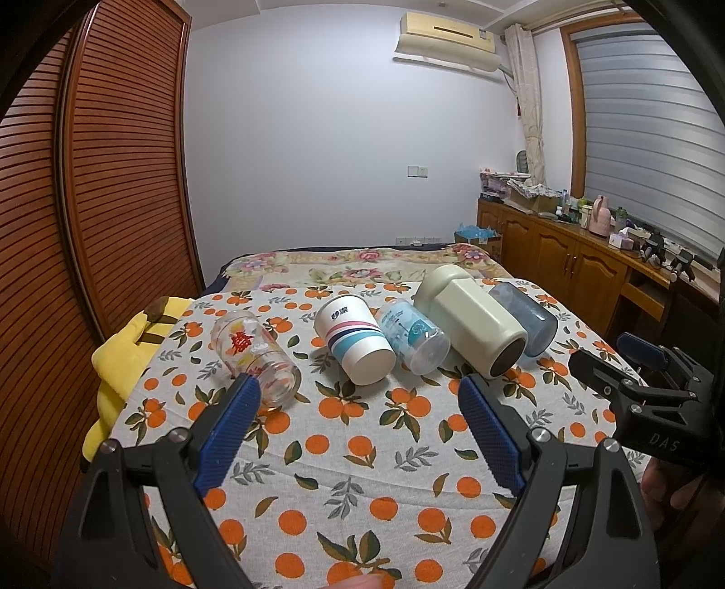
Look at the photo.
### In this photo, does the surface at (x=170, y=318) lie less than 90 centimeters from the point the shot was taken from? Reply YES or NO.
YES

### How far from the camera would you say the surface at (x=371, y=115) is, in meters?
1.800 meters

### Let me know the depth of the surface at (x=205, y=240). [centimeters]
205.1 centimeters

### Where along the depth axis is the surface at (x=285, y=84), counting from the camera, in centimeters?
157.4 centimeters

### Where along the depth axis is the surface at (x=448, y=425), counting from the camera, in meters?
0.233 meters

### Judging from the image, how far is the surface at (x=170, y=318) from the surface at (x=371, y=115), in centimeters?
200.7 centimeters

